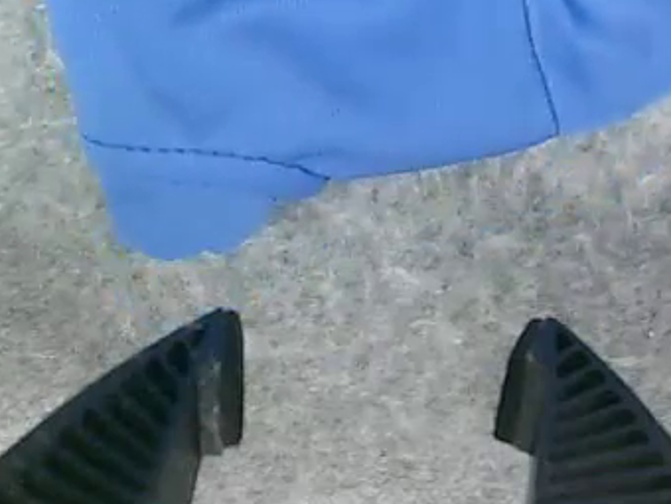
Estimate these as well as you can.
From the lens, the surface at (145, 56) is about 0.189 m away.
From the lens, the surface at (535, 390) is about 0.122 m away.
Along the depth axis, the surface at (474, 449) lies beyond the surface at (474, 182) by 0.036 m.
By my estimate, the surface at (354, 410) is 0.237 m from the camera.
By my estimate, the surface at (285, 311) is 0.221 m from the camera.
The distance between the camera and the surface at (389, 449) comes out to 0.243 m.
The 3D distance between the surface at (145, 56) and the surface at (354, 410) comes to 0.107 m.
